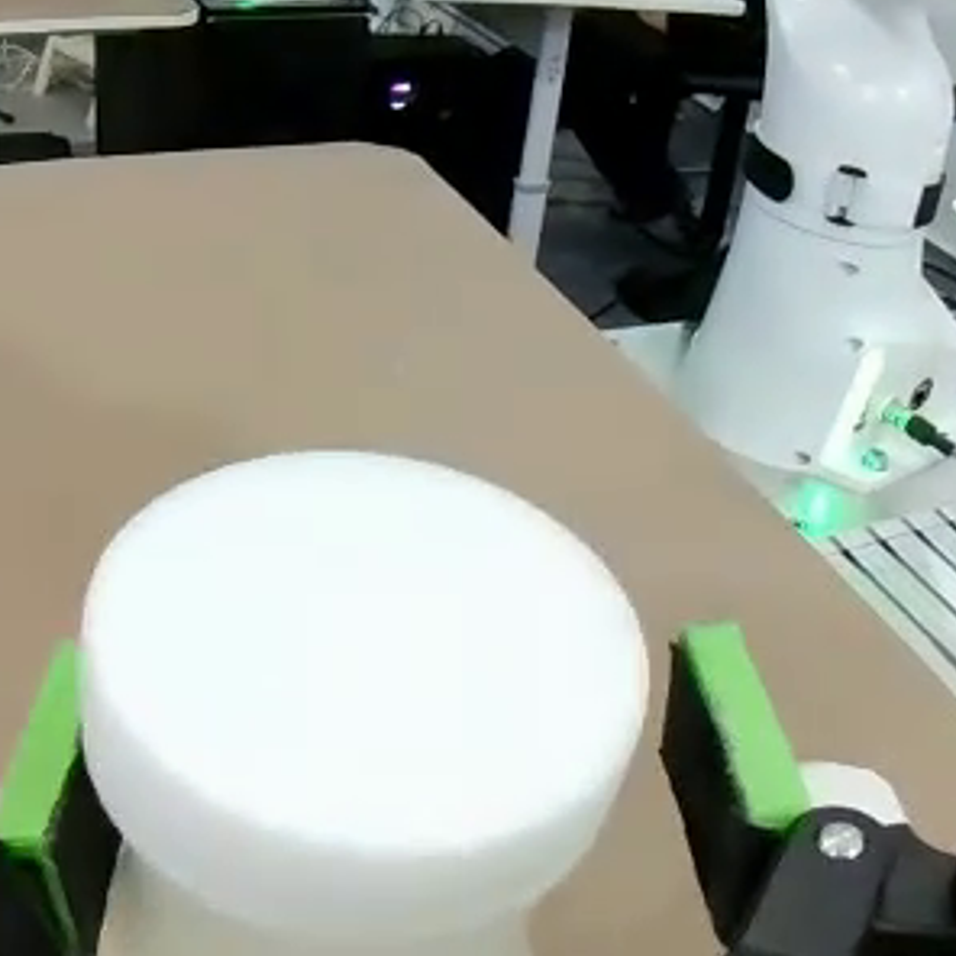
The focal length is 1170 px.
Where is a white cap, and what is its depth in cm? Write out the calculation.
Location: (363, 699)
Opposite edges: (85, 697), (644, 697)
Size in pixels = 644 - 85 = 559 px
Real size ~ 5.1 cm
Distance from the camera = focal length * real size / size in pixels = 1170 * 5.1 / 559 = 10.7 cm
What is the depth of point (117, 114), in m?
1.894
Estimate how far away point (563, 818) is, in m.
0.092
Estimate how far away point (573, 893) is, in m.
0.267
